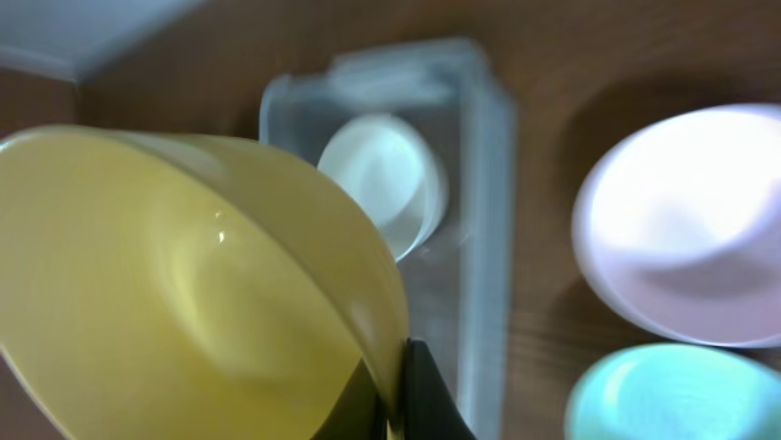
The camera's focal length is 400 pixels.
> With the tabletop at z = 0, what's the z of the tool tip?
I'd estimate 9 inches.
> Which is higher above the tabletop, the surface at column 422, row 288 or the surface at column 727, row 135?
It's the surface at column 727, row 135.
